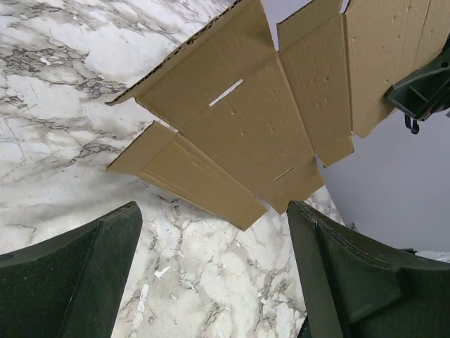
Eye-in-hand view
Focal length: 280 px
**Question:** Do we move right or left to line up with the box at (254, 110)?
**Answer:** right

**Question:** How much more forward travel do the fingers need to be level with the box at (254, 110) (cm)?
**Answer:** 9.8

